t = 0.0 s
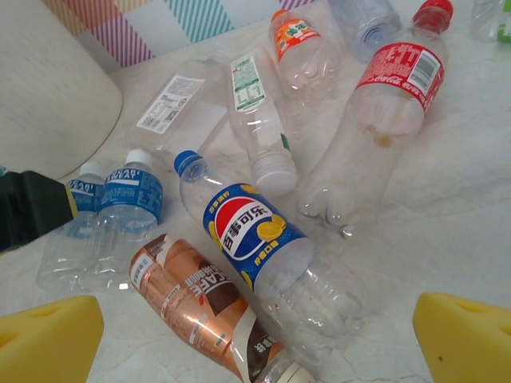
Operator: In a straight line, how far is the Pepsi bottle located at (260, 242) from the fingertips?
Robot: approx. 4.9 inches
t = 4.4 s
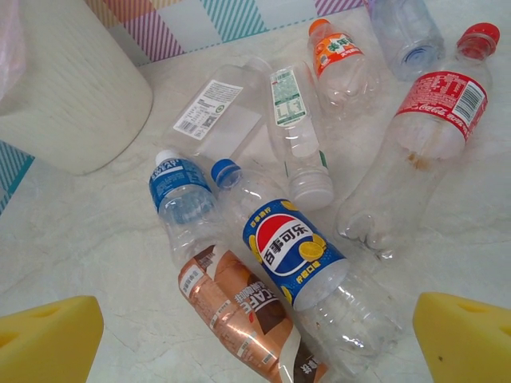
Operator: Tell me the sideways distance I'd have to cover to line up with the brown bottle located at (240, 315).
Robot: 0.4 inches to the left
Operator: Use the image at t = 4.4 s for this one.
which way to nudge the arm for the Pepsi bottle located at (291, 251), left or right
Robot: right
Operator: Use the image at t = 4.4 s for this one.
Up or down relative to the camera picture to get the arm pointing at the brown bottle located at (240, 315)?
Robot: down
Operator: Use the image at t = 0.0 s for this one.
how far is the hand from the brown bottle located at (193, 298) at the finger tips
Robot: approx. 5.7 inches
